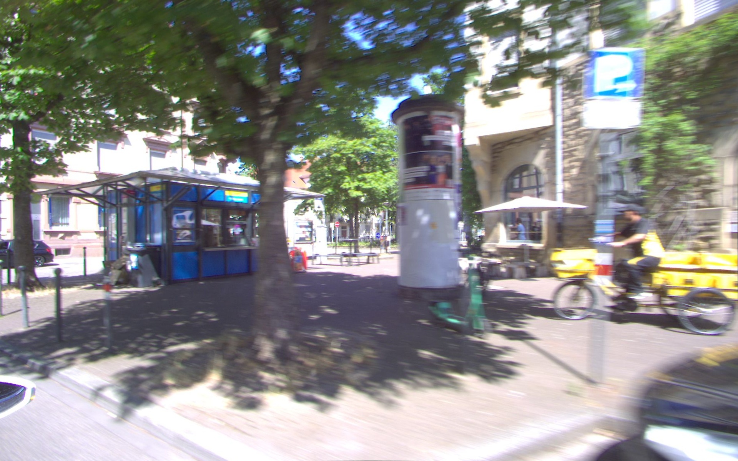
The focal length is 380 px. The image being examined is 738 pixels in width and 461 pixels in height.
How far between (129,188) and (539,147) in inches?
487

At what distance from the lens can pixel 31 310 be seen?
23.3 ft

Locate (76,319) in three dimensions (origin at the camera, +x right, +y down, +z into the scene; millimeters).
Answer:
(-5157, 1389, 6640)

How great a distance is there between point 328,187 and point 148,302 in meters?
12.7

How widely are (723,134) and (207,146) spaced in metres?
9.48

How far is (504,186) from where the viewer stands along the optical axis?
1310 centimetres

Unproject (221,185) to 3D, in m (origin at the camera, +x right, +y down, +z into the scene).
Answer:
(-3.89, -1.30, 9.89)

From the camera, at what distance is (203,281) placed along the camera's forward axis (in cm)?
1065

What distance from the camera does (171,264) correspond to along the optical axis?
9984mm

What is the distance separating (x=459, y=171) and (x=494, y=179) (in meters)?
5.91

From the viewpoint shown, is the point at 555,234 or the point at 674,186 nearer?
the point at 674,186

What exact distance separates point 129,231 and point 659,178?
533 inches

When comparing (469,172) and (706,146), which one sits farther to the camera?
(469,172)

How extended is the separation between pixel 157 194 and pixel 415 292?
7.56 metres

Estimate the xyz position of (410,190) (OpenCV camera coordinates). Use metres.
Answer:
(0.86, -0.95, 7.91)

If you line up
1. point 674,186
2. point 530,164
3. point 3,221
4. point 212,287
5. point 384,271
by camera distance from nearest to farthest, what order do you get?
point 674,186, point 212,287, point 530,164, point 384,271, point 3,221

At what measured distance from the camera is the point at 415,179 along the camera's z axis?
25.7ft

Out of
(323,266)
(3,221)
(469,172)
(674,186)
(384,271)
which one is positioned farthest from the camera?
(3,221)

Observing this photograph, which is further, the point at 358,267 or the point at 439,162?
the point at 358,267

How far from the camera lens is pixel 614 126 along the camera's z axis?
3.39 meters

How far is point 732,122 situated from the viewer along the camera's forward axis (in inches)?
285

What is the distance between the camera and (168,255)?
32.7 feet

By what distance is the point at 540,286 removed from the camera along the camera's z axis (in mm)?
9288
